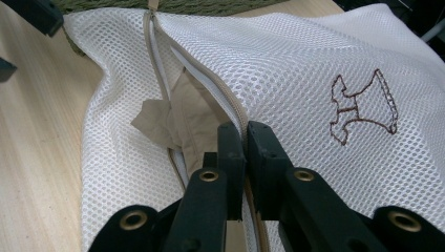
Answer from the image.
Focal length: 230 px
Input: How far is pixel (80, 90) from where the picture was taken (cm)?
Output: Somewhere near 21.9 cm.
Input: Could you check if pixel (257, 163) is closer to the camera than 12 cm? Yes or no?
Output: yes
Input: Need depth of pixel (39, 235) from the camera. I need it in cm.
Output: I'd say 16.2 cm.
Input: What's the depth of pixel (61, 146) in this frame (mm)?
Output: 192 mm from the camera.
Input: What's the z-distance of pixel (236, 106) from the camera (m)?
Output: Roughly 0.118 m.
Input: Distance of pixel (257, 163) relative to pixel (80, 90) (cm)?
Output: Roughly 20.9 cm.
